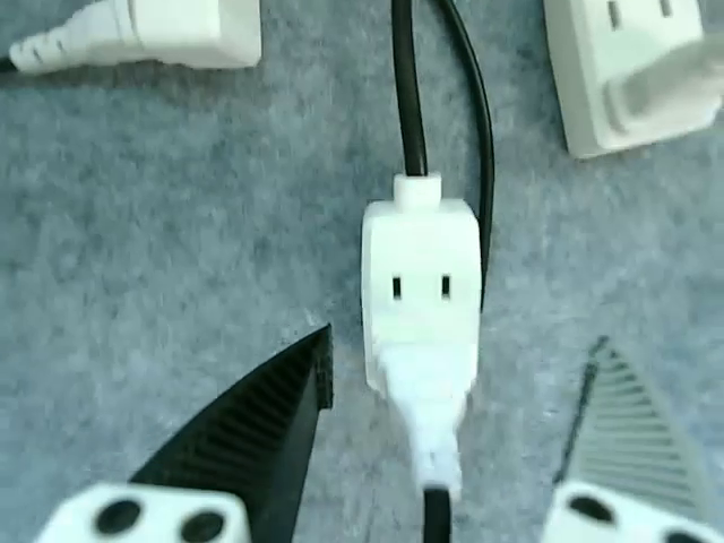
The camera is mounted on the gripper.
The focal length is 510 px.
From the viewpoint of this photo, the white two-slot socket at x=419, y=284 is 12.0 centimetres away.
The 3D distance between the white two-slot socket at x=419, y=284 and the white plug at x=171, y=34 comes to 7.9 centimetres.
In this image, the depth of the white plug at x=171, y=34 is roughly 11.4 centimetres.
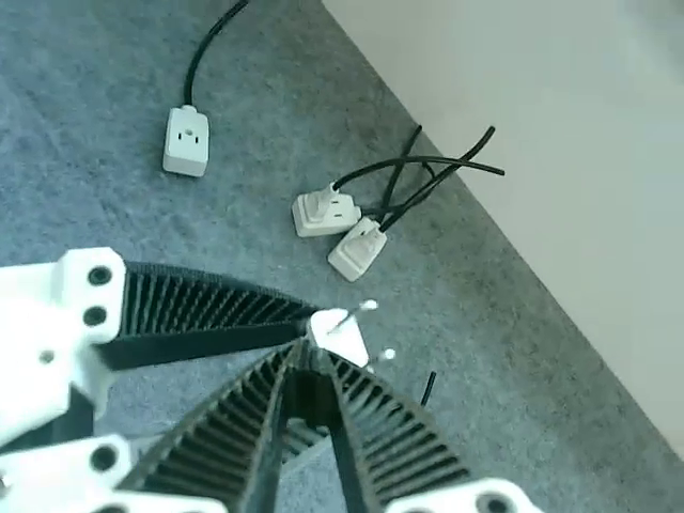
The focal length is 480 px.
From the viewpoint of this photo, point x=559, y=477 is 38.9 centimetres away.
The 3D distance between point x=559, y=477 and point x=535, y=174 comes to 25.0 centimetres.
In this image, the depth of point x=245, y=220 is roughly 36.2 centimetres.
